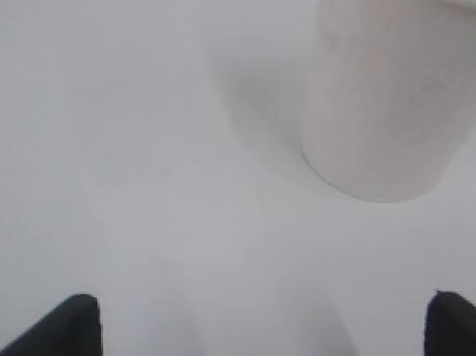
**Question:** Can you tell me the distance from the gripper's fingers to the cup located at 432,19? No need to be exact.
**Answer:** Approximately 8 cm

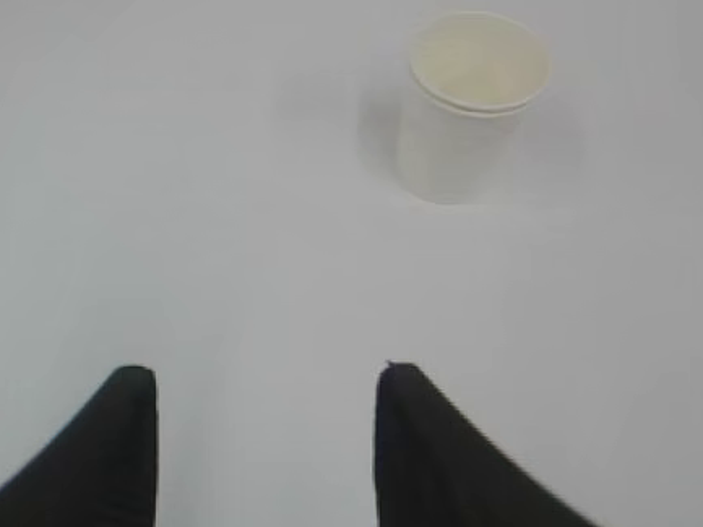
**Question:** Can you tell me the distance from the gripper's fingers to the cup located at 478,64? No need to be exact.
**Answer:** Approximately 37 cm

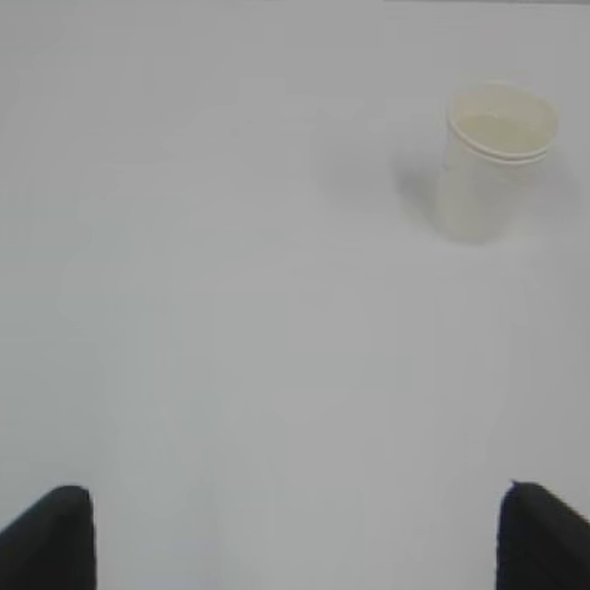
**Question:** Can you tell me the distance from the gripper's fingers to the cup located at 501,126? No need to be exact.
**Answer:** Approximately 42 cm

